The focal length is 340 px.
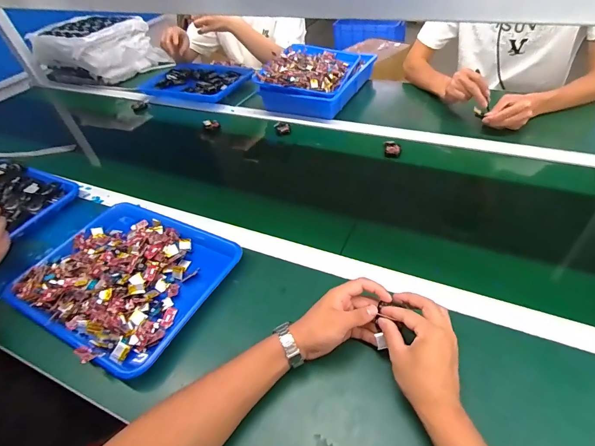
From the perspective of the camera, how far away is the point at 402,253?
33.78 inches

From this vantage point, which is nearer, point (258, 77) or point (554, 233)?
point (258, 77)

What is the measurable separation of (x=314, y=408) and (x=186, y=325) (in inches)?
8.48

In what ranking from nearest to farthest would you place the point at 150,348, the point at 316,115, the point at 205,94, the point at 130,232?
the point at 150,348 < the point at 130,232 < the point at 316,115 < the point at 205,94

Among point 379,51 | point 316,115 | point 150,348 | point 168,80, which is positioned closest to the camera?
point 150,348

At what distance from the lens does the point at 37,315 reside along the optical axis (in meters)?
0.546

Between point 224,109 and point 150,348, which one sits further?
point 224,109

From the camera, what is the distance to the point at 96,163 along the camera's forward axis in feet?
4.707

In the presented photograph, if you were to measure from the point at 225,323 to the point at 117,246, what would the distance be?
0.847 ft

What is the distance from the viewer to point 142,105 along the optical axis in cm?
108.7

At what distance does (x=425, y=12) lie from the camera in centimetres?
28.7

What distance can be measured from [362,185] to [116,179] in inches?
49.22

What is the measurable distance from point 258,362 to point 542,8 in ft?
1.451

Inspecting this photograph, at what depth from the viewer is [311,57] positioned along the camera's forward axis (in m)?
1.031

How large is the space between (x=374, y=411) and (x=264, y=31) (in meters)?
1.188

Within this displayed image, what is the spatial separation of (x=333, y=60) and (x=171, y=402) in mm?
995

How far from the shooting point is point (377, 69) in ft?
7.499

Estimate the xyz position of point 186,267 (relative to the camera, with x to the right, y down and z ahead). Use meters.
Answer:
(-0.187, 0.075, 0.595)

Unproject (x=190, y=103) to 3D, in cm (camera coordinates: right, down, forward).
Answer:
(-31.7, -35.9, 105.0)

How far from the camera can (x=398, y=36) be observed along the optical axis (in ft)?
7.988

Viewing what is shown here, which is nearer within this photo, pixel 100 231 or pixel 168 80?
pixel 100 231

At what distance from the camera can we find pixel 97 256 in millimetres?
605

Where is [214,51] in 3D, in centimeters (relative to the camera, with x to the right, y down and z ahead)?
(-30.9, -65.3, 131.6)
